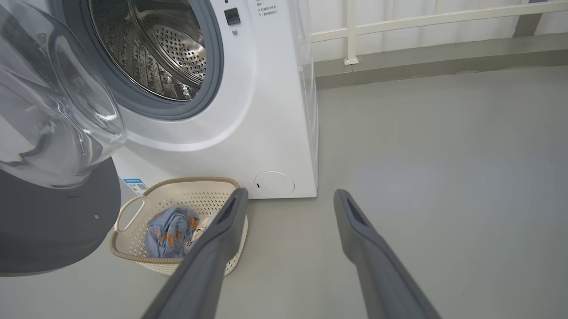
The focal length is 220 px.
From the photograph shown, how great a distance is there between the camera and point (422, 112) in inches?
31.85

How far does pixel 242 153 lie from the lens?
506mm

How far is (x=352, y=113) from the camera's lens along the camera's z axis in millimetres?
901

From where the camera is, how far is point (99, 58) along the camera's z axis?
1.464ft

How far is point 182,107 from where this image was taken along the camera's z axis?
47.0 centimetres

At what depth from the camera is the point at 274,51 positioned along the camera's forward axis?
348mm

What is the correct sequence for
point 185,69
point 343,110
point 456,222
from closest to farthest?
point 456,222 → point 185,69 → point 343,110

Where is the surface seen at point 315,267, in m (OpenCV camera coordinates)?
(0.072, 0.229, 0.463)

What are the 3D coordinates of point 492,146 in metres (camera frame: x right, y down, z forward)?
(0.604, -0.033, 0.611)

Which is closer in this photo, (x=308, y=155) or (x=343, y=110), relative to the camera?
(x=308, y=155)

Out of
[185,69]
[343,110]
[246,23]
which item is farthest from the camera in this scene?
[343,110]

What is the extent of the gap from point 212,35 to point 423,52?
44.70 inches

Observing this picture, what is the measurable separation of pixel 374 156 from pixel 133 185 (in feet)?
2.422

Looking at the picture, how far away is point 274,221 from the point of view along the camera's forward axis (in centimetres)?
57.4

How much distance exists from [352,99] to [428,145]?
1.377 ft

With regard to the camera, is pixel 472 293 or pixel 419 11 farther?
pixel 419 11

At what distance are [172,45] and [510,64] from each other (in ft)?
4.491

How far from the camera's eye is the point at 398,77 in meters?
1.052

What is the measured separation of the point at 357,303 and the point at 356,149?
1.487ft

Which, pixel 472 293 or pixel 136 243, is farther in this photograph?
pixel 136 243

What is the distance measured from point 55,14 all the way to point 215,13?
0.290 metres

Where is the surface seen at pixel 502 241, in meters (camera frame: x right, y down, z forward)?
(0.442, 0.166, 0.419)

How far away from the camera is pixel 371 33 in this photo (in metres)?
1.016
